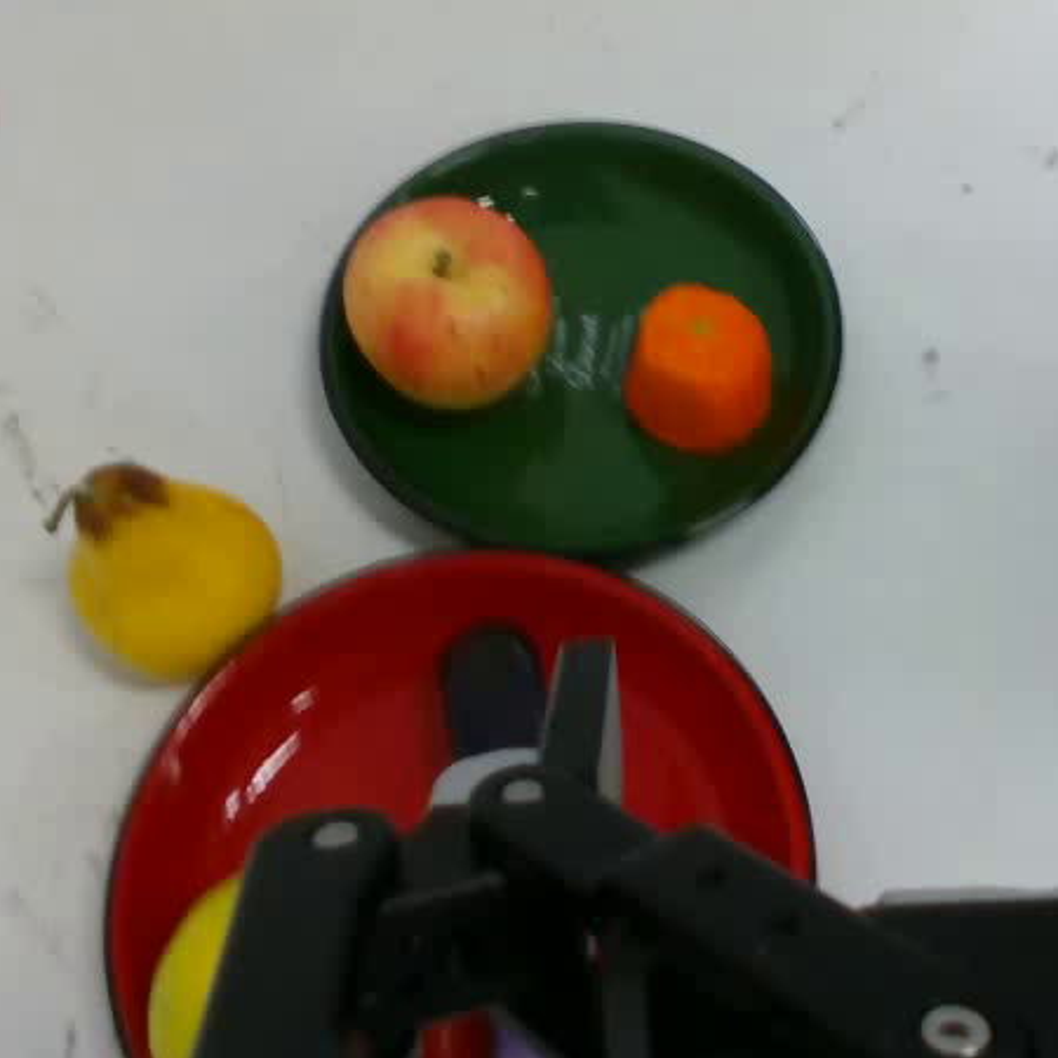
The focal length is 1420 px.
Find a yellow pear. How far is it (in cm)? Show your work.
Pixel: (175, 567)
Edges: (87, 476), (235, 644)
Size in pixels = sqrt((235 - 87)^2 + (644 - 476)^2) = 224 px
Actual size ≈ 7.9 cm
Distance = focal length * actual size / size in pixels = 1420 * 7.9 / 224 = 50.1 cm
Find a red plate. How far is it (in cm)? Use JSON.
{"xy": [323, 715], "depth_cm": 54.0}
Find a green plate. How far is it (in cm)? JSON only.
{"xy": [635, 210], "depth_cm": 65.7}
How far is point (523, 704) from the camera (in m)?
0.507
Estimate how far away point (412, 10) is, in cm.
72.2
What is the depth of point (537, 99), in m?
0.699
